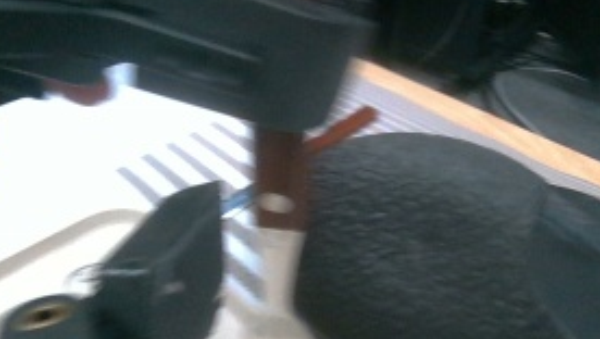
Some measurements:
The black plate at (425, 246) — depth (mm)?
303
Point (331, 24) — depth (mm)?
82
Point (203, 248) — depth (mm)?
81
Point (592, 324) — depth (mm)?
73
Point (205, 83) — depth (mm)?
88
